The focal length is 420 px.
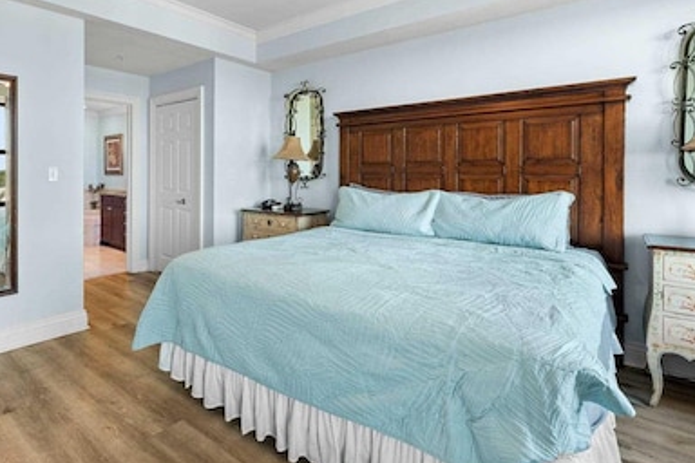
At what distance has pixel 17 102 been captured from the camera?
100.0 inches

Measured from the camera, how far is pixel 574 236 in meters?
3.34

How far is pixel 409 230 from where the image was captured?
3.26 meters

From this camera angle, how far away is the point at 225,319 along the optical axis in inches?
82.0

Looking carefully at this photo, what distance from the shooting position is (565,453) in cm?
138

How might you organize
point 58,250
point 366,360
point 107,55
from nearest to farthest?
1. point 366,360
2. point 58,250
3. point 107,55

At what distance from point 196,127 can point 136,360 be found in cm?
255

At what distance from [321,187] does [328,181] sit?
11cm

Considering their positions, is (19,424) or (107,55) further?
(107,55)

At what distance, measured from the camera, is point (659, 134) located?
10.1 ft

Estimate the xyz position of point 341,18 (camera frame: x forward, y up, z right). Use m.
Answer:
(3.64, 1.92, -0.08)

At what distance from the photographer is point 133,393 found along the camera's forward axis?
2349mm

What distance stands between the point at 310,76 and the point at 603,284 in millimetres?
3166

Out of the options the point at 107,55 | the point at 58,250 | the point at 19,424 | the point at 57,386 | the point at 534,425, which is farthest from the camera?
the point at 107,55

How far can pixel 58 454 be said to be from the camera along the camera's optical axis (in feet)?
5.94

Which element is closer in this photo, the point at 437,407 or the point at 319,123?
the point at 437,407

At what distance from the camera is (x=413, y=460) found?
1.68m

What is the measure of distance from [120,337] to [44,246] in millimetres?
891

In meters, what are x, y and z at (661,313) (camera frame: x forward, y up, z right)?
(2.73, -0.40, 1.62)

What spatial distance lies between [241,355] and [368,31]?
9.20ft

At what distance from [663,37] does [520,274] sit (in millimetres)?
1991

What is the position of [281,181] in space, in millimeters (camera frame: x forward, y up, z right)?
(4782, 596, -807)

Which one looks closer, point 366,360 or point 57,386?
point 366,360
